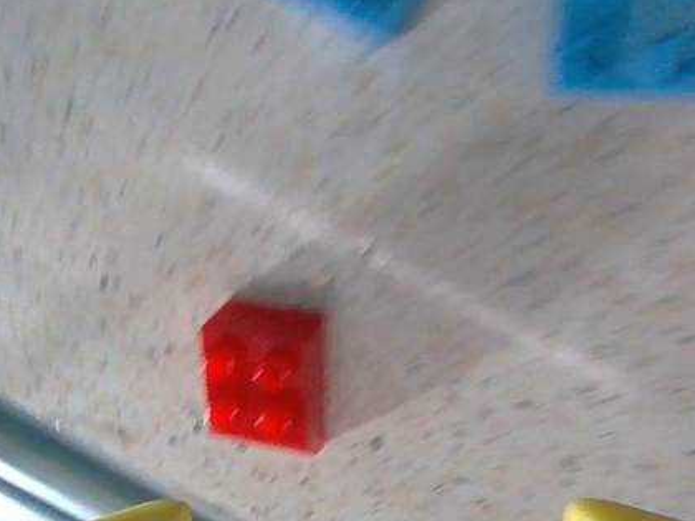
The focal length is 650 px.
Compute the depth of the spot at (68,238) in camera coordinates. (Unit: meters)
Along the camera's viewing axis, the spot at (68,238) is 0.205 meters out.
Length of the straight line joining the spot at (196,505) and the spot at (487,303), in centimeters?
Measured point to point, the spot at (196,505) and the spot at (487,303) are 13.7 centimeters apart.
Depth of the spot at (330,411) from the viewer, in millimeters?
The depth of the spot at (330,411) is 203 millimeters.
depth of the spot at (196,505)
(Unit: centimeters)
Measured from the camera, the spot at (196,505) is 23.6 centimeters away.
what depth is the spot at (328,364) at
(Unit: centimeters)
The distance between the lens and the spot at (328,364) is 19.7 centimeters.
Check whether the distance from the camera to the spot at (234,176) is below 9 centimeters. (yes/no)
no
